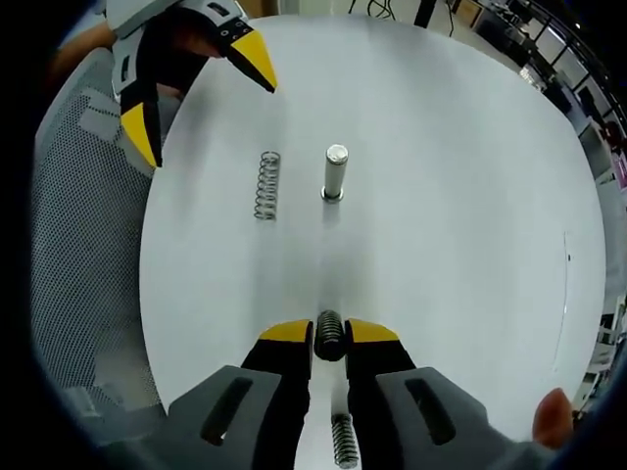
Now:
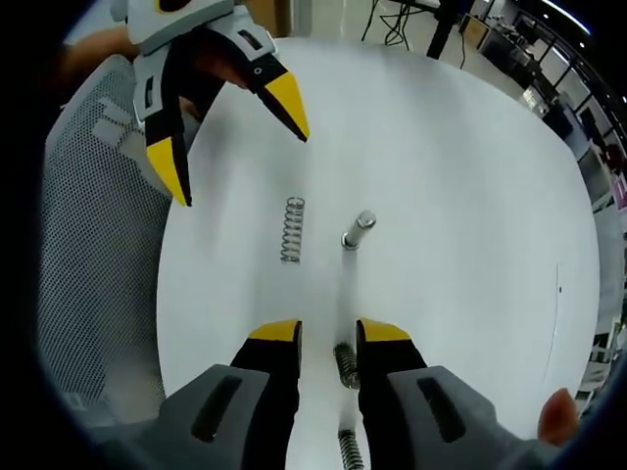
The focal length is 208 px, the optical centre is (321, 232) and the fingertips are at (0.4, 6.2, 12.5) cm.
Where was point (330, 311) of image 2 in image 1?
[312, 276]
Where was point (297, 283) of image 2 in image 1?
[274, 244]
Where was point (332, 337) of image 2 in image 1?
[315, 307]
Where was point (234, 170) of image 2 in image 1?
[213, 139]
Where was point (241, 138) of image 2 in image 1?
[220, 109]
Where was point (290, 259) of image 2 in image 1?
[265, 217]
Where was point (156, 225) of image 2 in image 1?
[138, 205]
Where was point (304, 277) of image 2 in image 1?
[281, 237]
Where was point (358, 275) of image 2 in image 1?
[341, 232]
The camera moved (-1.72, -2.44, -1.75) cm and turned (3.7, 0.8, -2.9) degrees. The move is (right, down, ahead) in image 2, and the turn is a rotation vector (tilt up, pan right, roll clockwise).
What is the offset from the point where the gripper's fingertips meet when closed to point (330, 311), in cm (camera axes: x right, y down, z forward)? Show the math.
Match in image 1: (312, 276)
Lens distortion: small
Corrected for the turn = (312, 276) rotated by (-3.7, -0.8, 2.9) degrees = (306, 290)
Parallax in x = 306 - 330 = -24 px
Pixels from centre = 306 - 321 = -15 px
Depth = (focal length * move right - pixels from centre * move ahead) / parallax = (208 * (-1.72) - (-15) * (-1.75)) / (-24) = (-357.76 - 26.25) / (-24) = -384.01 / (-24) = 16.0 cm
Right of the camera ~ 0.7 cm
Down from the camera ~ 6.4 cm
From the fingertips = (right, down, depth) - fingertips = (0.7, 6.4, 16.0) - (0.4, 6.2, 12.5) = (0.3, 0.2, 3.5) cm
Between the fingers? no
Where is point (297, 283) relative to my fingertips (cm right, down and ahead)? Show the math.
Match in image 1: (274, 244)
Lens distortion: small
Corrected for the turn = (274, 244) rotated by (-3.7, -0.8, 2.9) degrees = (270, 255)
Parallax in y = 255 - 283 = -28 px
Pixels from centre = 255 - 232 = 23 px
Depth = (focal length * move down - pixels from centre * move ahead) / parallax = (208 * (-2.44) - 23 * (-1.75)) / (-28) = (-507.52 - (-40.25)) / (-28) = -467.27 / (-28) = 16.7 cm
Right of the camera = (x - centre x) * depth / focal length = (297 - 321) * 16.7 / 208 = -1.9 cm
Down from the camera = (y - centre y) * depth / focal length = (283 - 232) * 16.7 / 208 = 4.1 cm
From the fingertips = (right, down, depth) - fingertips = (-1.9, 4.1, 16.7) - (0.4, 6.2, 12.5) = (-2.3, -2.1, 4.2) cm
Between the fingers? no
